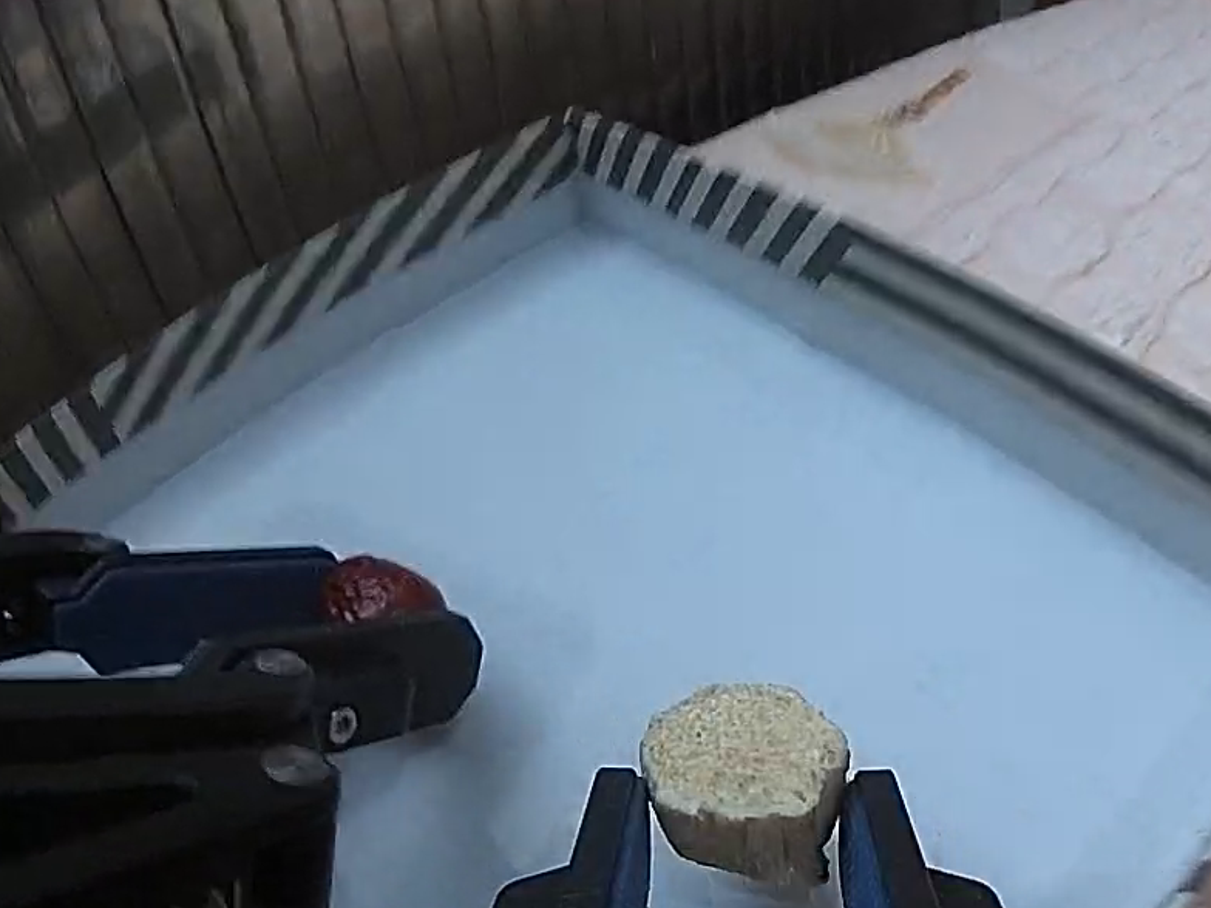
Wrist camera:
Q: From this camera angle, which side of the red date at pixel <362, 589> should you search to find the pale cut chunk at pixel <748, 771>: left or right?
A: right
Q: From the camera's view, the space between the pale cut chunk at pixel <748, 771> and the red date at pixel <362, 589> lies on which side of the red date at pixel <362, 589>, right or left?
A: right
